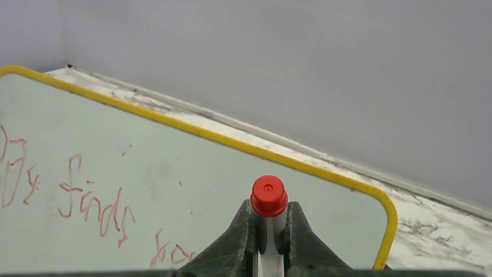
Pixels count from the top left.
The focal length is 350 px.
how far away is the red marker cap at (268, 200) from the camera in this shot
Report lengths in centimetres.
approx. 10.8 centimetres
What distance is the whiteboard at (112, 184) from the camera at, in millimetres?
approx. 231 millimetres
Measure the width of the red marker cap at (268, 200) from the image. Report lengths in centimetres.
approx. 1.1 centimetres
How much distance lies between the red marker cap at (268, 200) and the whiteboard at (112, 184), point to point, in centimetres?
approx. 16.5 centimetres
